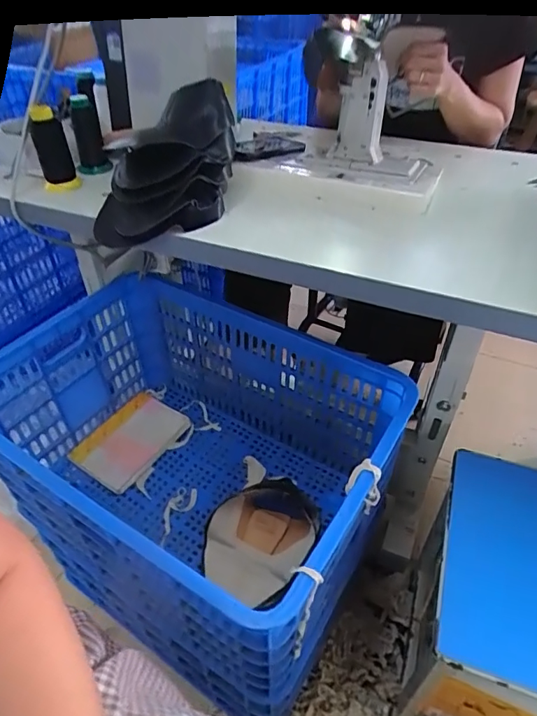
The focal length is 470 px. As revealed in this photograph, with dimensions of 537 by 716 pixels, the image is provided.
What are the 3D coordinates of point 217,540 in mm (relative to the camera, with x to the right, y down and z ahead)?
(-84, 303, 790)

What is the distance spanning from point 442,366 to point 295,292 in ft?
2.55

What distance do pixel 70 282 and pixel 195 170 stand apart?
2.130ft

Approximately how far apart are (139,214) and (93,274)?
40.8 centimetres

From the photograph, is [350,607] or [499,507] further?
[350,607]

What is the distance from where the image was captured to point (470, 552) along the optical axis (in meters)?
0.80

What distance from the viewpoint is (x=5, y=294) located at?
3.588 feet

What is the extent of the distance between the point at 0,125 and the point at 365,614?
1147mm

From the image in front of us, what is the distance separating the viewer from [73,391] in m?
0.90

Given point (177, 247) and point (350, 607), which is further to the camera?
point (350, 607)

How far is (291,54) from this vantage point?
1600mm

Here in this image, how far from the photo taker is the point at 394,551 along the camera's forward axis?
38.16 inches

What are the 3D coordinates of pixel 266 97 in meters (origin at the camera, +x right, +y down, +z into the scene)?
(-0.009, -0.947, 1.726)

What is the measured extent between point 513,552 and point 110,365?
80.6cm

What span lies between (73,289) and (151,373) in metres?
0.32

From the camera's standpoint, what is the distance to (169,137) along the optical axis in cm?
70.3

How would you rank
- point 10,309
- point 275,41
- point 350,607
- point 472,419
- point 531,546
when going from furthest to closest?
point 275,41 → point 472,419 → point 10,309 → point 350,607 → point 531,546

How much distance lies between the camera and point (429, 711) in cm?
74.8

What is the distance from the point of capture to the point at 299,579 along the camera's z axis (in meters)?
0.49

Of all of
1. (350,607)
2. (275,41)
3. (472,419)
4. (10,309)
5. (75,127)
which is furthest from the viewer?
(275,41)

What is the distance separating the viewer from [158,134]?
72.4 cm

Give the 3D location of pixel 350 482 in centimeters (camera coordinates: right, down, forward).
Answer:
(10.6, 16.0, 61.3)
